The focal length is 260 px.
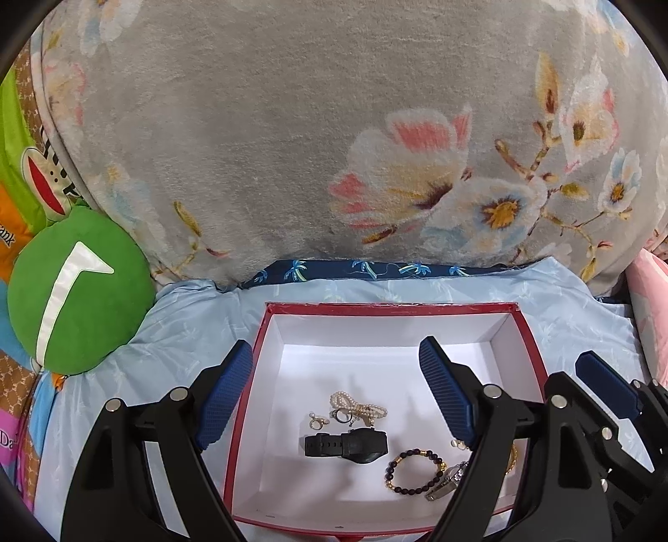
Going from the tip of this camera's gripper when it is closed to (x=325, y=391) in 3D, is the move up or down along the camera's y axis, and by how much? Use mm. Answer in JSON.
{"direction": "down", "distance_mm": 120}

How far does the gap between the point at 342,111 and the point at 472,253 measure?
1.042ft

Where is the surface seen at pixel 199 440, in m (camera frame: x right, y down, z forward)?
(-0.041, 0.052, 0.058)

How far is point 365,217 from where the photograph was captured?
35.0 centimetres

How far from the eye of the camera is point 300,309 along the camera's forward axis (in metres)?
0.302

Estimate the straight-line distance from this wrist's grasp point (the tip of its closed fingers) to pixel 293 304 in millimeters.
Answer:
176

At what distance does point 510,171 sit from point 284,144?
11.72 inches

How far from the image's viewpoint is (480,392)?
0.070 m

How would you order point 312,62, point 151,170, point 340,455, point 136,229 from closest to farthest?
point 312,62, point 340,455, point 151,170, point 136,229

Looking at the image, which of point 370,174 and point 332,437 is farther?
point 370,174

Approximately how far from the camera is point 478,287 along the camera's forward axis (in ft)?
1.225

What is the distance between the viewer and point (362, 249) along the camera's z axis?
40.3 centimetres

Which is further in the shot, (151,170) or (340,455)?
(151,170)

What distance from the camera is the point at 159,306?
0.415m

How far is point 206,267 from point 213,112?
28.1 cm

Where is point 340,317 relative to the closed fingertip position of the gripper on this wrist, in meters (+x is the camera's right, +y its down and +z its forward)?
(0.008, 0.022, 0.174)

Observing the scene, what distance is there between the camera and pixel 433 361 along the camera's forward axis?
0.097 meters

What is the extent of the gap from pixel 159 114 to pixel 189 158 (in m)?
0.076

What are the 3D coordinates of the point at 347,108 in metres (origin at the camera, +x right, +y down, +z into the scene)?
(0.014, -0.168, 0.227)

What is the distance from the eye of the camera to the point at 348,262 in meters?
0.400

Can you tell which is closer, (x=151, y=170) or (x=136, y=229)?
(x=151, y=170)

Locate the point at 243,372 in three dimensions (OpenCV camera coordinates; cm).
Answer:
(-3.9, 4.4, 10.1)

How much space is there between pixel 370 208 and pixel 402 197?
0.045 metres

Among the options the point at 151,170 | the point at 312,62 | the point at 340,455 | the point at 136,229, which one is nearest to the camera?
the point at 312,62

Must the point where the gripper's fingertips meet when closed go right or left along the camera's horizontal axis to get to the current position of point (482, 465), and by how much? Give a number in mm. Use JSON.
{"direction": "right", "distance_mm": 37}

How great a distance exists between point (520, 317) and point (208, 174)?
0.446 meters

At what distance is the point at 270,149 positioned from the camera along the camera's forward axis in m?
0.267
